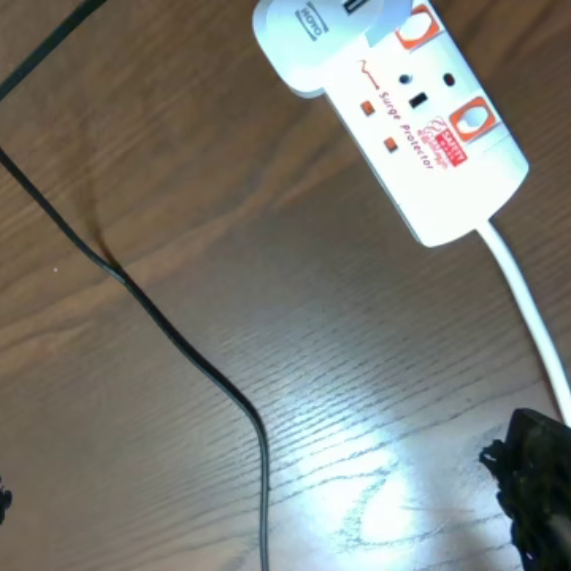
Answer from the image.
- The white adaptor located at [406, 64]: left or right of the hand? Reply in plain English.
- Right.
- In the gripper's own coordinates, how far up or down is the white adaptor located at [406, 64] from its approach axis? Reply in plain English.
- I'd say 6.4 cm up.
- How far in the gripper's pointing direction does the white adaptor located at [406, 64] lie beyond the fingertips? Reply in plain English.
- I'd say 20.7 cm.
